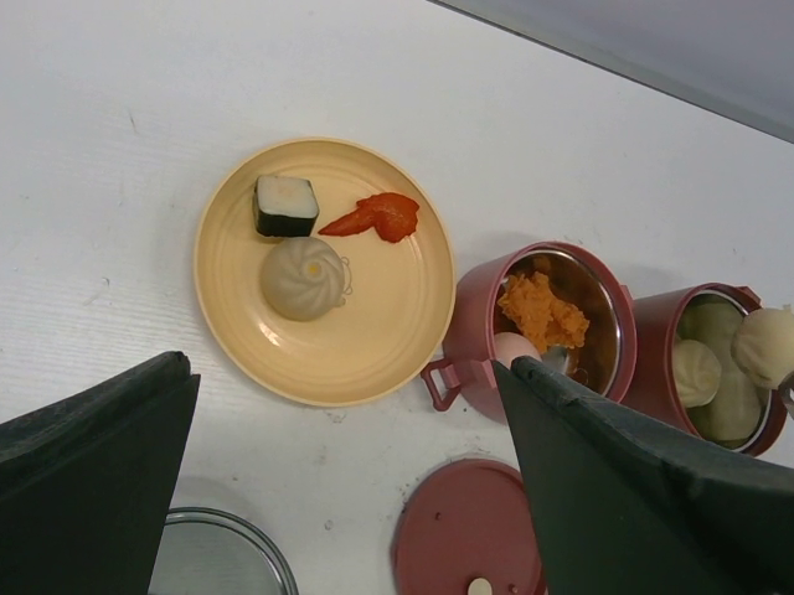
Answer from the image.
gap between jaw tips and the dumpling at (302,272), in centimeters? 22.6cm
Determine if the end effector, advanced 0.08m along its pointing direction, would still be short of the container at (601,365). yes
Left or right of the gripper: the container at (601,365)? right
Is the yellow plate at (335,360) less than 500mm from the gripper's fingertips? yes
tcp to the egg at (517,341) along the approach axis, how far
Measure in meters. 0.164m
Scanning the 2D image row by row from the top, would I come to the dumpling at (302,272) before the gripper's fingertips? yes
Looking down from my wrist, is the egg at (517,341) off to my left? no
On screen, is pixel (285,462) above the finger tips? no
